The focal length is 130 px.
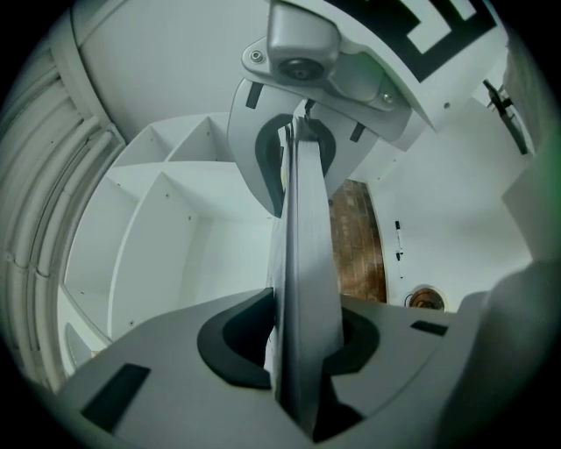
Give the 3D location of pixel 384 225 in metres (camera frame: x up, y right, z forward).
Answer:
(-0.011, 0.447, 0.492)

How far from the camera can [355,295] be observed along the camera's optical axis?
1.468ft

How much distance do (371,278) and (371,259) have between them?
0.085 metres

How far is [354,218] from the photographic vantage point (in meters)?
0.589

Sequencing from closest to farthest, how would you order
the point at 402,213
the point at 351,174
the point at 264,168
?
the point at 264,168
the point at 402,213
the point at 351,174

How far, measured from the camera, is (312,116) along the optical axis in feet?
0.206

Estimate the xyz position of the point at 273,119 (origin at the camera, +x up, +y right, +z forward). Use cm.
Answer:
(5.9, -0.4, 6.4)

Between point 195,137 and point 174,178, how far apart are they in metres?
0.180

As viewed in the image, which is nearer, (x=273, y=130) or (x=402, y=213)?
(x=273, y=130)

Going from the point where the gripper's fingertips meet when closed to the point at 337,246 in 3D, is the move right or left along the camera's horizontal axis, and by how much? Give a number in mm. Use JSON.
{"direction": "right", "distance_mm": 224}

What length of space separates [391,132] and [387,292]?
0.575m

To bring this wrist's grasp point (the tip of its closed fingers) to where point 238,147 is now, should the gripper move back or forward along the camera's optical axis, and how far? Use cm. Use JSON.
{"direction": "back", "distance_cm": 3.1}

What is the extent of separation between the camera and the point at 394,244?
46.1 cm

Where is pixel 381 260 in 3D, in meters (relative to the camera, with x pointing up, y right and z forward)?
(-0.169, 0.463, 0.514)

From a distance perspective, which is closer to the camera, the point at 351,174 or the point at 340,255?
the point at 340,255

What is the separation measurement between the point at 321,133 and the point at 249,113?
4.5cm

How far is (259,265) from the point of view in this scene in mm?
412

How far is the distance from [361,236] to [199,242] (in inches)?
26.32

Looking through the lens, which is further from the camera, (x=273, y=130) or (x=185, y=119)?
(x=185, y=119)

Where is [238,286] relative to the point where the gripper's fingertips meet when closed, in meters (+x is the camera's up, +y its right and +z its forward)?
(-0.142, -0.139, 0.267)

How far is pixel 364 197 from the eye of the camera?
653mm

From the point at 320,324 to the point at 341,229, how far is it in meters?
0.568

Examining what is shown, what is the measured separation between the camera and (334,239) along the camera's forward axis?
53.6 centimetres

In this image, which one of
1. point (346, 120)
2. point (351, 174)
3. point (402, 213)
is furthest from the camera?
point (351, 174)

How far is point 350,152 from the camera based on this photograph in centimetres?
7.5

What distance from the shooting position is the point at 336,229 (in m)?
0.556

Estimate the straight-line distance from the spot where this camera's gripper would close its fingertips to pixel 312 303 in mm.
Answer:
59
